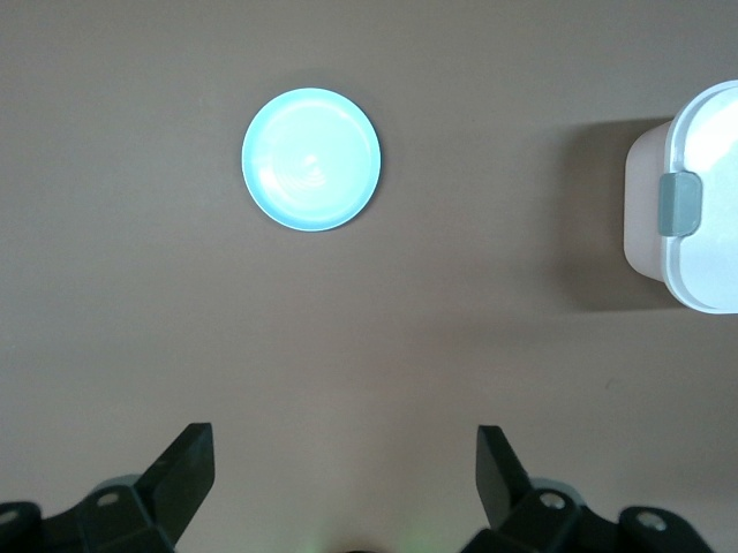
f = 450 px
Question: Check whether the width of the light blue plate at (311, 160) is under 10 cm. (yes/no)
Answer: No.

